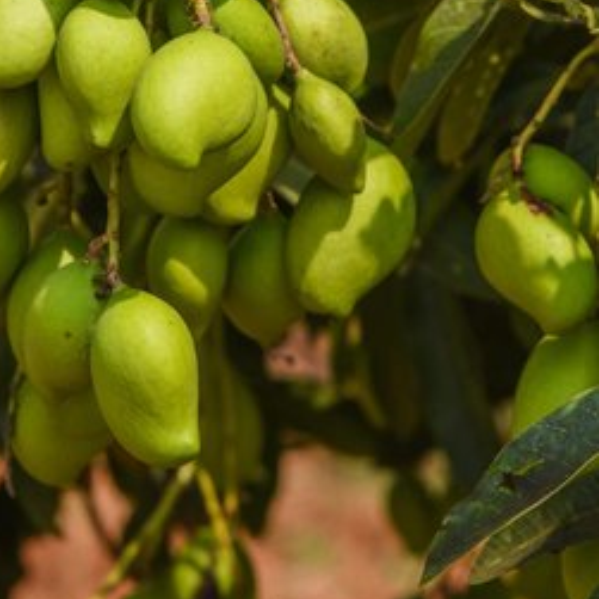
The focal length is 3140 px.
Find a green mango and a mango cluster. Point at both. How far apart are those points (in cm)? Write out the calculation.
Green mango: at (146, 378), depth ≈ 161.4 cm
Mango cluster: at (141, 139), depth ≈ 162.0 cm
Gap in the image plane ≈ 12.3 cm
Depth gap = 162.0 − 161.4 = 0.6 cm
Distance = √(gap in the image plane² + depth gap²) = √(12.3² + 0.6²) = 12.3 cm
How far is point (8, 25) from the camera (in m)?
1.636
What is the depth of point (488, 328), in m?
2.624
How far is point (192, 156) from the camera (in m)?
1.613
